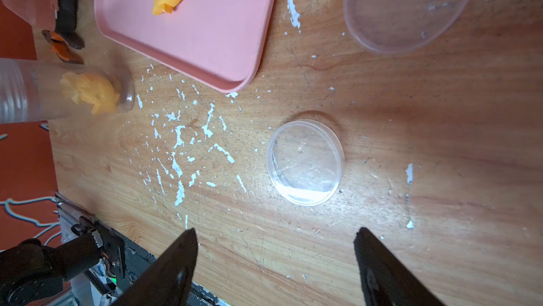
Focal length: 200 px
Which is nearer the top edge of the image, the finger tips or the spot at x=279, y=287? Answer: the finger tips
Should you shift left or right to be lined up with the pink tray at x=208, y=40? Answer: left
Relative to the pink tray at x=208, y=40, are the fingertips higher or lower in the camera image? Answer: lower
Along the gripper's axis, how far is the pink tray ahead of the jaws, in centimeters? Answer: 15.9 cm
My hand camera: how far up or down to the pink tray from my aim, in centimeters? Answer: up: 6.7 cm
